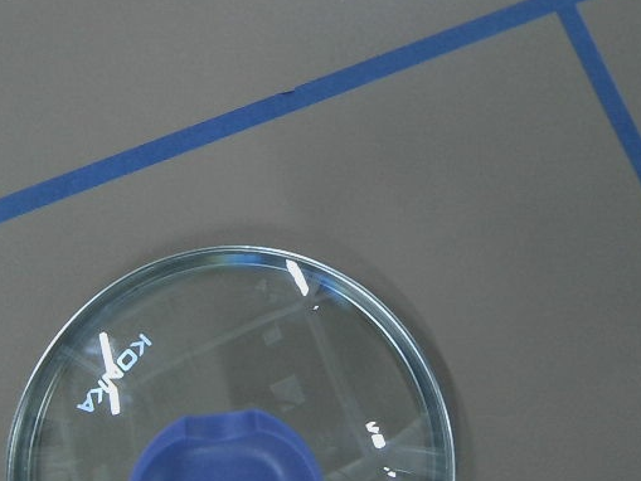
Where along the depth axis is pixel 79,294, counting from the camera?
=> Approx. 24.3 cm.
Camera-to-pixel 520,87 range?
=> Approx. 26.8 cm.
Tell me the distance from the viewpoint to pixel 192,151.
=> Approx. 25.3 cm.
